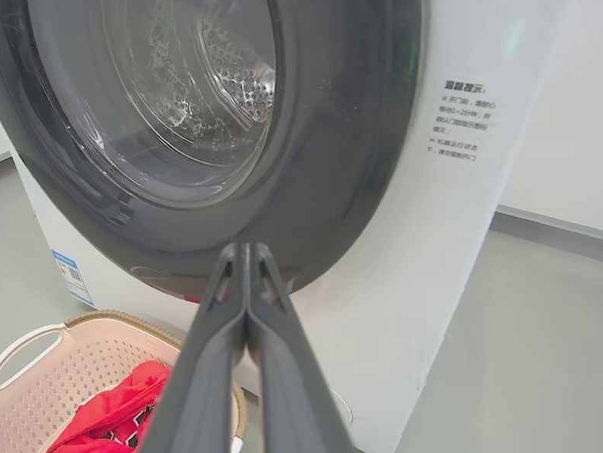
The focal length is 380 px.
Relative to pixel 369,8, how far back does pixel 4,171 sit? I need it in inches.
Approximately 38.3 in.
What's the depth to pixel 480,378? I need it in inches.
Approximately 25.7 in.
pixel 348,12 or pixel 462,221 nearer to camera
Pixel 348,12.
For this image, determine the depth of pixel 367,189. I need it in inches.
Approximately 10.0 in.
